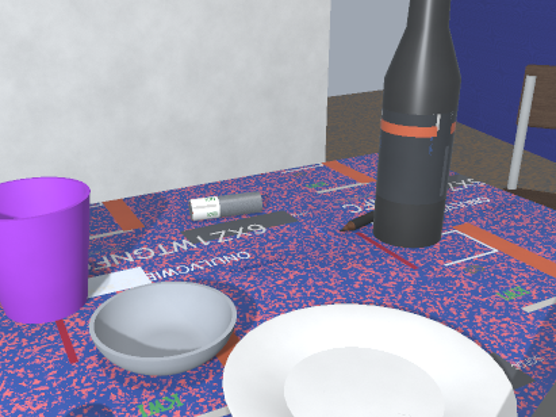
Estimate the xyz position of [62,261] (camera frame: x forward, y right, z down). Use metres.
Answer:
(0.392, -0.146, 0.036)

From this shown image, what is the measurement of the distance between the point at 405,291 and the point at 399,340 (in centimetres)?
8.0

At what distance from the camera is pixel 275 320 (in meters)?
0.385

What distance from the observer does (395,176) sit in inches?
19.82

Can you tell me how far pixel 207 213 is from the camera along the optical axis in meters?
0.570

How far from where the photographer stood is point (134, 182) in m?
0.832

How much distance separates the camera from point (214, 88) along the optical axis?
84.6 cm

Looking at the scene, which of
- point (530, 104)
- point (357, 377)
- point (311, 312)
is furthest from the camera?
point (530, 104)

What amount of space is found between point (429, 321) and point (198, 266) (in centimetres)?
19.4

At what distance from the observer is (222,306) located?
1.273ft

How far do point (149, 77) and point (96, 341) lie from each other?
52.6 centimetres

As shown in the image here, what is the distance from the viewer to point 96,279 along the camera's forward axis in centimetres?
46.5

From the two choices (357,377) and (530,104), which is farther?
(530,104)

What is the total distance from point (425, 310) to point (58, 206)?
0.281 metres

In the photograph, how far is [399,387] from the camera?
339 mm

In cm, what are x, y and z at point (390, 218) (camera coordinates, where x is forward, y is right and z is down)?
(51.9, 9.6, 0.9)
